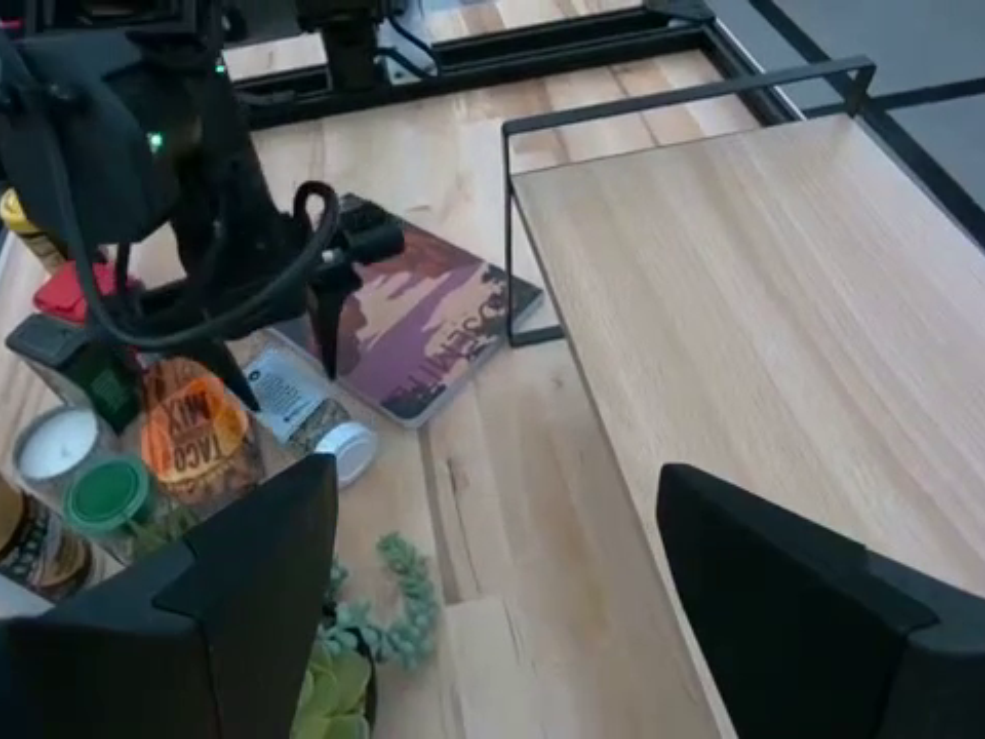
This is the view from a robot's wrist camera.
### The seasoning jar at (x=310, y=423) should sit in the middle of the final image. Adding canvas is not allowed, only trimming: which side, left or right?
Right

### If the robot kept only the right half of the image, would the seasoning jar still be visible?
No

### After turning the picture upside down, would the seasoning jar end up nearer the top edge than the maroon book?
Yes

